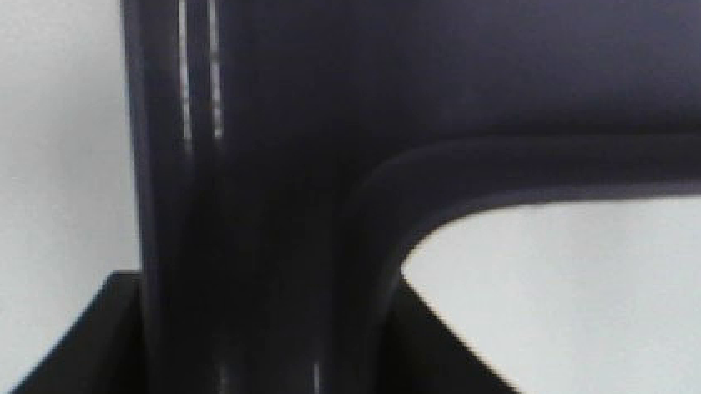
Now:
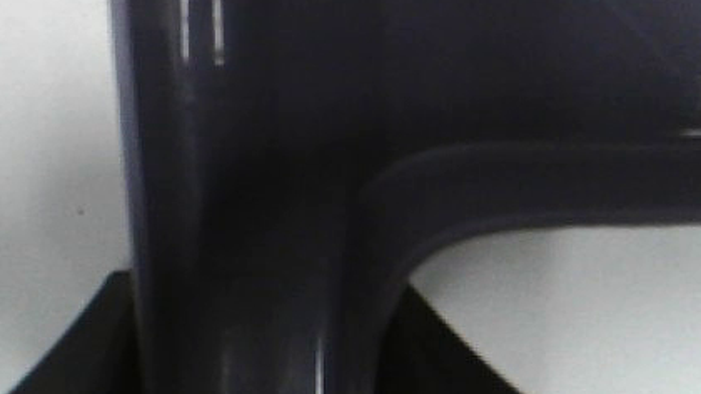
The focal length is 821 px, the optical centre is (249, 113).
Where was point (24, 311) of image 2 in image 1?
[53, 222]
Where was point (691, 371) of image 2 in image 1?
[506, 254]
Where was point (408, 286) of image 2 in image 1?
on the gripper
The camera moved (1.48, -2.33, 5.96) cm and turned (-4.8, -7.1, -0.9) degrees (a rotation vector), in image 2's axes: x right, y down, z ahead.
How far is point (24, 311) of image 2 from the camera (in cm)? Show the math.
Match in image 1: (53, 222)
Lens distortion: small
Without the rotation = (53, 222) rotated by (4.8, 7.1, 0.9) degrees = (158, 149)
Shift in y = 149 - 311 = -162 px
Pixels from centre = 149 - 113 = 36 px
Depth = (focal length * move down - pixels from centre * move ahead) / shift = (821 * (-2.33) - 36 * 5.96) / (-162) = (-1912.93 - 214.56) / (-162) = -2127.49 / (-162) = 13.1 cm
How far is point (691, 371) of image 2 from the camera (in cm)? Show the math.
Match in image 1: (506, 254)
Lens distortion: small
Without the rotation = (506, 254) rotated by (4.8, 7.1, 0.9) degrees = (617, 194)
Shift in y = 194 - 371 = -177 px
Pixels from centre = 194 - 113 = 81 px
Depth = (focal length * move down - pixels from centre * move ahead) / shift = (821 * (-2.33) - 81 * 5.96) / (-177) = (-1912.93 - 482.76) / (-177) = -2395.69 / (-177) = 13.5 cm
